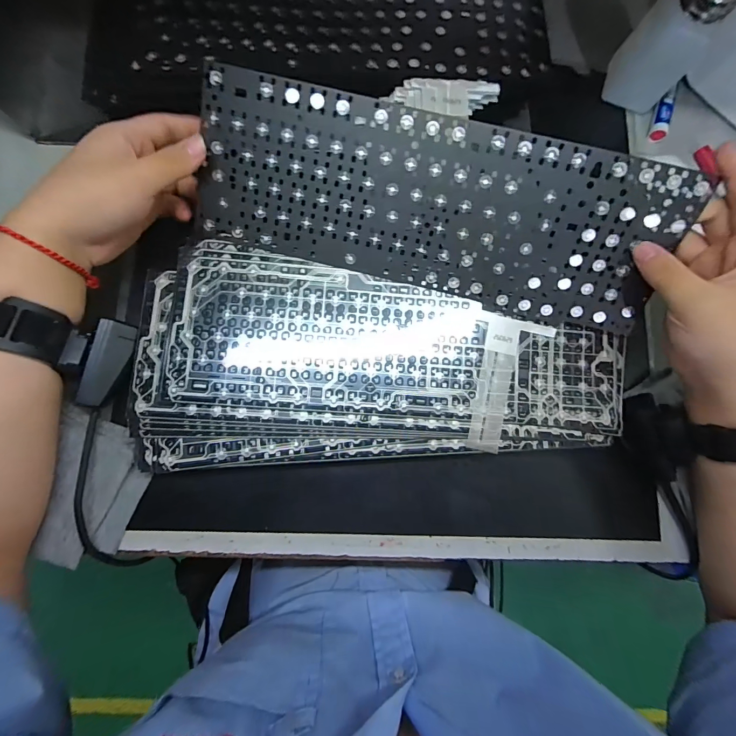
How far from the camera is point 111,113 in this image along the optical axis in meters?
0.329

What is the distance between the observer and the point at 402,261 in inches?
11.68

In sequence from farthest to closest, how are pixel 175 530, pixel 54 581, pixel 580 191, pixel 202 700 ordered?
pixel 54 581 > pixel 175 530 > pixel 580 191 > pixel 202 700

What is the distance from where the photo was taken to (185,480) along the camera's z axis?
296 millimetres

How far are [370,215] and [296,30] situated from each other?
0.654 ft

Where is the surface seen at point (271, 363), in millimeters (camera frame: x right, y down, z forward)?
(-77, -4, 288)

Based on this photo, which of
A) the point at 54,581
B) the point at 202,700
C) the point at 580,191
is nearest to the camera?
the point at 202,700

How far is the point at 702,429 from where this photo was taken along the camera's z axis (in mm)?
277

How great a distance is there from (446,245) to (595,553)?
0.982 ft

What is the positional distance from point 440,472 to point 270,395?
6.27 inches

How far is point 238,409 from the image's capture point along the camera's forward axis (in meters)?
0.283

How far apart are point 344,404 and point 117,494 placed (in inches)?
7.67

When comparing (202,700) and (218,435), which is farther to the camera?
(218,435)

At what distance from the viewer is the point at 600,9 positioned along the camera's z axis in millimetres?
420

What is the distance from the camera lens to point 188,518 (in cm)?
29.3

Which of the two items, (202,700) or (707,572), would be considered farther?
(707,572)

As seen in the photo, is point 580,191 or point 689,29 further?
point 689,29

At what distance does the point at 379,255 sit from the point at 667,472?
0.305 metres

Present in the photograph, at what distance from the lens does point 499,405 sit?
29.9 centimetres

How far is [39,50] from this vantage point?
33.0cm

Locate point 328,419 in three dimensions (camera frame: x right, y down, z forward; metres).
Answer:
(-0.031, 0.042, 0.289)

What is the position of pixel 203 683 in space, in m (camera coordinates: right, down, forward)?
(-0.099, 0.190, 0.217)

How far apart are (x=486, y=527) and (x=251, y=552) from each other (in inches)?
7.83
